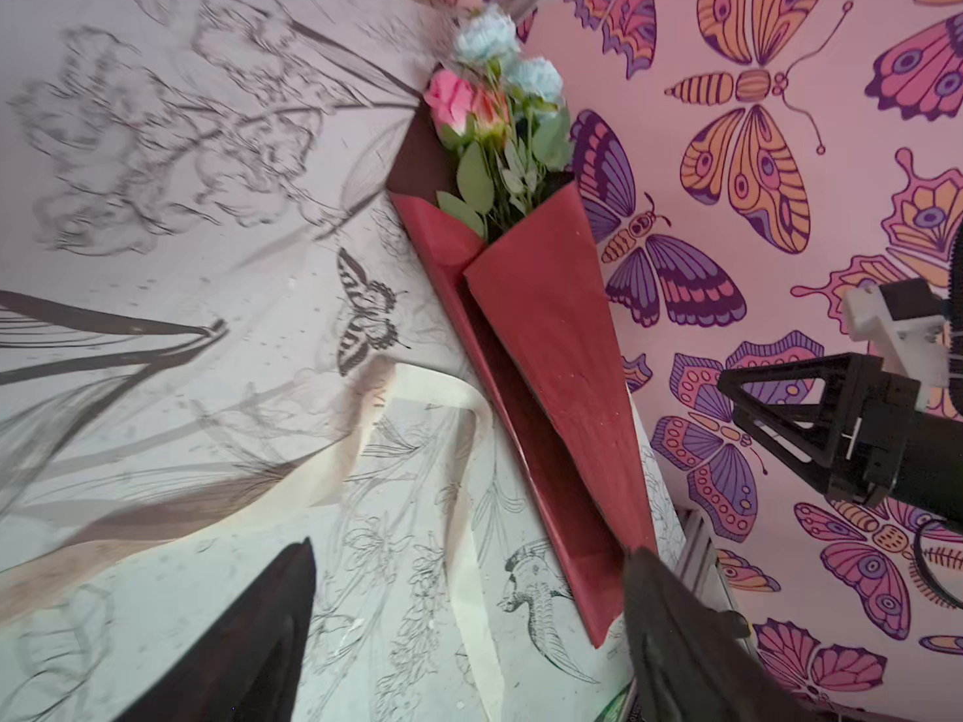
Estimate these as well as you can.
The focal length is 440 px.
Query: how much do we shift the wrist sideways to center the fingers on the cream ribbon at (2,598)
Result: Approximately 0.185 metres left.
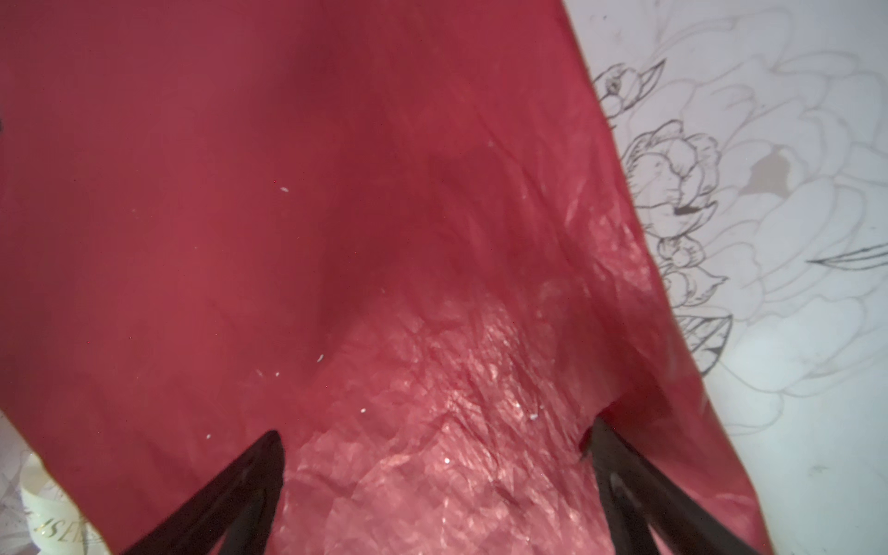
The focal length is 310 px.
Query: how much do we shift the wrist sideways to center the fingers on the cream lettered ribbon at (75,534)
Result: Approximately 0.234 metres left.
